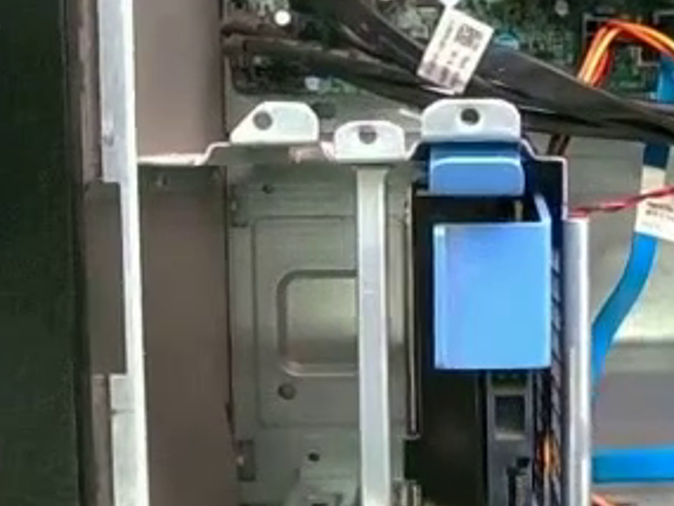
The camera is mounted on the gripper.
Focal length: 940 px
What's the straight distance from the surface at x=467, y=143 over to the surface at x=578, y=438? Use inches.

Looks like 2.4 in.

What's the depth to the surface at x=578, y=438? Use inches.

The camera is 6.9 in from the surface at x=578, y=438.

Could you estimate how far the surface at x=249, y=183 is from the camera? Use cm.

I'd estimate 32.5 cm.

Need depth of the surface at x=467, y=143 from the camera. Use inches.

That's 6.5 in.

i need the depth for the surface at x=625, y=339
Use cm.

Estimated at 31.7 cm.

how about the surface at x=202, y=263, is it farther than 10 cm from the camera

Yes

